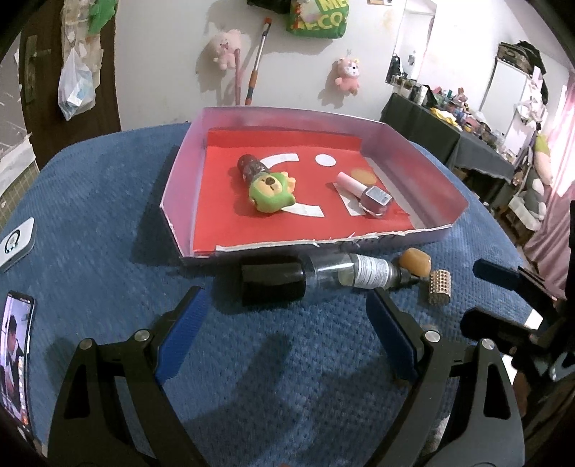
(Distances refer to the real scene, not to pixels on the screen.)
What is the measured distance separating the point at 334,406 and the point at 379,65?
5.531 feet

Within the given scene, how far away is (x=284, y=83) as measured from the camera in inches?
44.19

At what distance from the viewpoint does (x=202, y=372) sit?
119 millimetres

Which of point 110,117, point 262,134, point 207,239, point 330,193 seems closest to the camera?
point 207,239

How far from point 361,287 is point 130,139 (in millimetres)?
447

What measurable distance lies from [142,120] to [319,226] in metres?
1.433

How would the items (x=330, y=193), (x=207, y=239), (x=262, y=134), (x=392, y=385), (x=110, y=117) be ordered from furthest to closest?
(x=110, y=117)
(x=262, y=134)
(x=330, y=193)
(x=207, y=239)
(x=392, y=385)

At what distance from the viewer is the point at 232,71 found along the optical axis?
39.72 inches

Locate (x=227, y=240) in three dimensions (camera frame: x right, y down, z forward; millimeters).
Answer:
(-52, 10, 195)

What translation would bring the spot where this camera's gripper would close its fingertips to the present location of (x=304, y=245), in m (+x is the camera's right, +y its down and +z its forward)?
(0.014, -0.024, 0.028)

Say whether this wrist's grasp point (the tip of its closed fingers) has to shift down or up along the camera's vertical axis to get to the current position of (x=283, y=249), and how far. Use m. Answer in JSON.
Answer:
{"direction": "up", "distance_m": 0.021}

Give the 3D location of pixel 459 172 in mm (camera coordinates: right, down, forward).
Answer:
(1593, -523, 1516)

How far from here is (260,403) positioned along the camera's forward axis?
0.361 ft

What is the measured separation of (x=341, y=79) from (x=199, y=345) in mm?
1431

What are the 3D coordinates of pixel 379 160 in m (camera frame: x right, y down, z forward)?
(0.172, -0.125, 0.365)

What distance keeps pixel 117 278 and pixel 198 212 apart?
10.5cm

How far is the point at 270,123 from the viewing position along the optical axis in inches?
12.10

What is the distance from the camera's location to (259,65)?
3.304 ft

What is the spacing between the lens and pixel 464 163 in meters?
0.954

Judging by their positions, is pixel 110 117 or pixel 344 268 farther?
pixel 110 117

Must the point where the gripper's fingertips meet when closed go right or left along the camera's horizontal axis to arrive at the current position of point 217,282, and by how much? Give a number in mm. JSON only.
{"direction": "left", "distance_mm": 54}

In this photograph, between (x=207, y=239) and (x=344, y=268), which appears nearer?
(x=344, y=268)

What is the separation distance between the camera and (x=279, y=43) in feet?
3.025

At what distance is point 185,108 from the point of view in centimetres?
110.6

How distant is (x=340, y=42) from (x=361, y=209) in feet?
4.367

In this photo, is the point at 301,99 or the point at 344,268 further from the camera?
the point at 301,99

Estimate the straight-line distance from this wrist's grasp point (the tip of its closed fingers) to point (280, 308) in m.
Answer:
0.041
